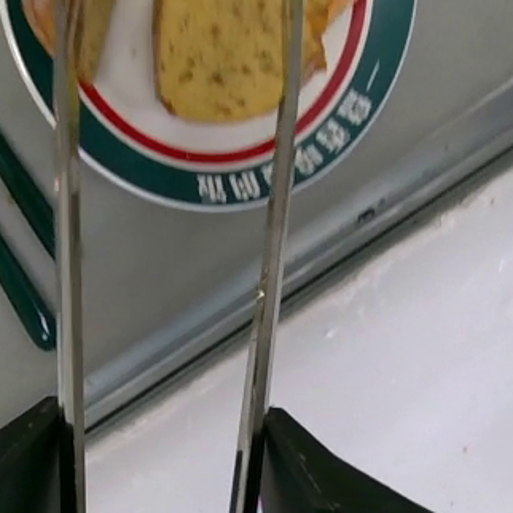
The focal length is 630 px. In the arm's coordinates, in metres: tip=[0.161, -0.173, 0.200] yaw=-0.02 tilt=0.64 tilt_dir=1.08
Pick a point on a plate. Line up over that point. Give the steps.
Plate: at (160, 155)
Spot straight below the gripper: (61, 268)
Offset right in the picture ≈ 0.048 m
Offset up in the picture ≈ 0.054 m
Picture right, in the arm's axes = (cos(yaw), sin(yaw)) = (cos(-0.02), sin(-0.02)) = (1.000, -0.020)
Picture up, in the arm's axes = (-sin(yaw), cos(yaw)) = (0.020, 1.000)
Move = offset right · picture right + offset up · picture up = 0.048 · (1.000, -0.020) + 0.054 · (0.020, 1.000) = (0.049, 0.053) m
Goal = tip + move = (0.161, -0.173) + (0.049, 0.053) = (0.210, -0.120) m
Distance to move = √(0.049² + 0.053²) = 0.072 m
Lined up before moving (within 0.02 m)? 0.072 ≥ 0.02, so no
